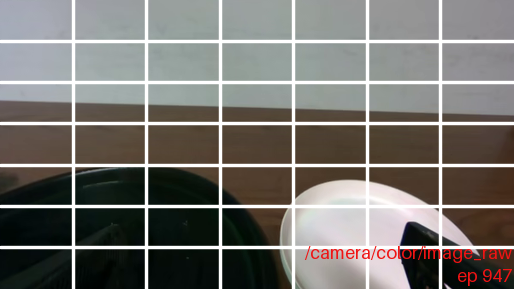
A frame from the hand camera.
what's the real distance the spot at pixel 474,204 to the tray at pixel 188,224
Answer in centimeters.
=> approximately 37.1 centimeters
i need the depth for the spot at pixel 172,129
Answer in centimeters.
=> approximately 52.8 centimeters
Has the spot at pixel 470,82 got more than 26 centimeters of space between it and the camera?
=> yes
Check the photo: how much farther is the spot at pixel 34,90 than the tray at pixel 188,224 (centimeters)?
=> approximately 30.2 centimeters
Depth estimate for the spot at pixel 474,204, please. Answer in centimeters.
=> approximately 36.4 centimeters
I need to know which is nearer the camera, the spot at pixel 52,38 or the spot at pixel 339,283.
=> the spot at pixel 339,283
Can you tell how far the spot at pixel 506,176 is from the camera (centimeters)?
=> approximately 41.9 centimeters
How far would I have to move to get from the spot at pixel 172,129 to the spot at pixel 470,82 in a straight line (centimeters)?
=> approximately 62.4 centimeters
